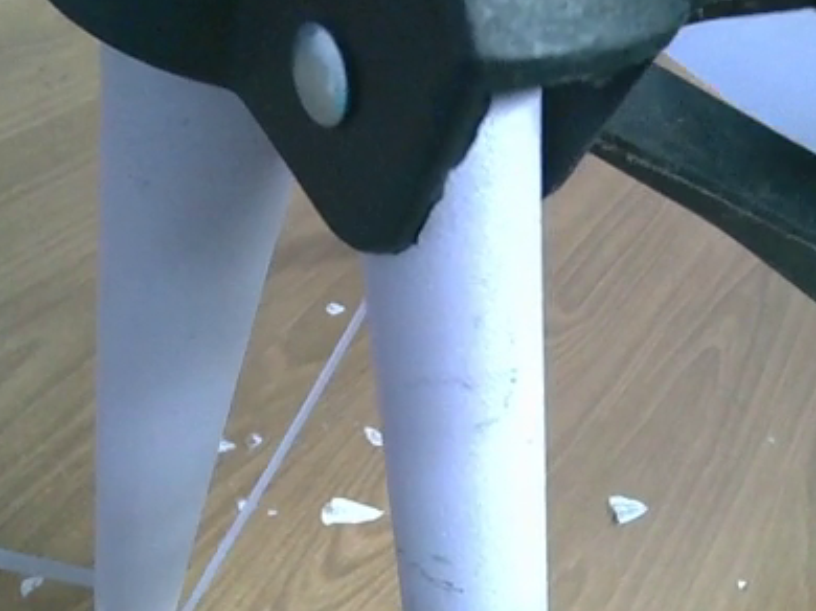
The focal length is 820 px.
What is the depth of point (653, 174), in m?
0.089
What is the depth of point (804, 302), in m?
0.475
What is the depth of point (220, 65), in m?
0.071
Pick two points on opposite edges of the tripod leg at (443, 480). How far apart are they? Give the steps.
Actual size ≈ 1.3 cm
Edges: (388, 482), (545, 479)
Size in pixels = √((545 - 388)² + (482 - 479)²) = 157 px
